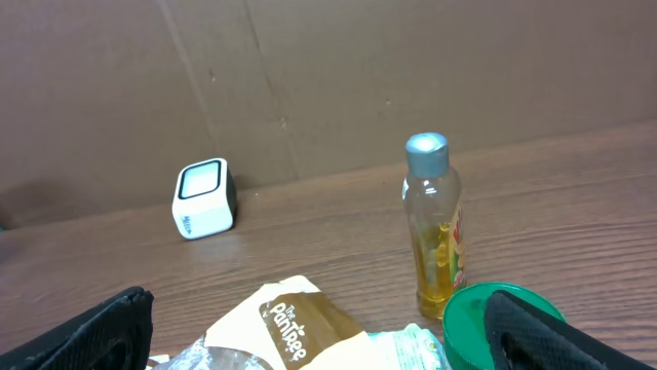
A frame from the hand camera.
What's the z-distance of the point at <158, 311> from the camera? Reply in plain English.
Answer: The range from the camera to the point at <158, 311> is 0.399 m.
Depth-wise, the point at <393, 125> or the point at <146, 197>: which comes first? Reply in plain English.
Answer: Between the point at <146, 197> and the point at <393, 125>, the nearer to the camera turns out to be the point at <393, 125>.
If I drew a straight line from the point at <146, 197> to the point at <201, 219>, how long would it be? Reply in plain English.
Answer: The direct distance between the point at <146, 197> and the point at <201, 219> works out to 0.289 m.
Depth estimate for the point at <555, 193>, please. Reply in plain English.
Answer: Measured from the camera, the point at <555, 193> is 0.418 m away.
